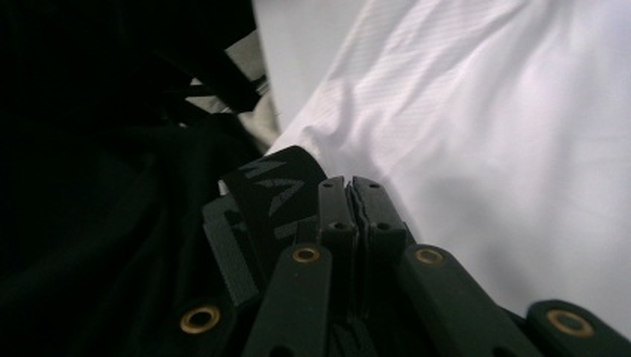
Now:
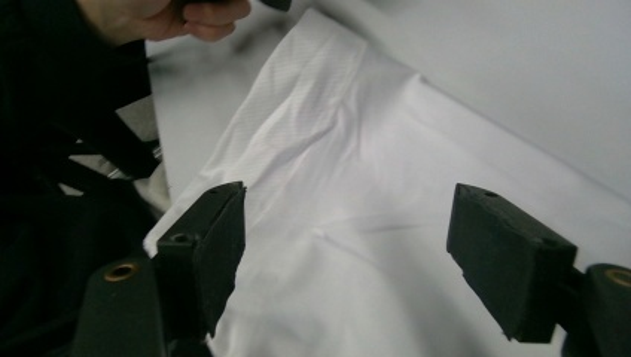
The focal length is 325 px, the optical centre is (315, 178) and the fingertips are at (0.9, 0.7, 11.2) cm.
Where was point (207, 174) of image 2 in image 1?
[326, 92]
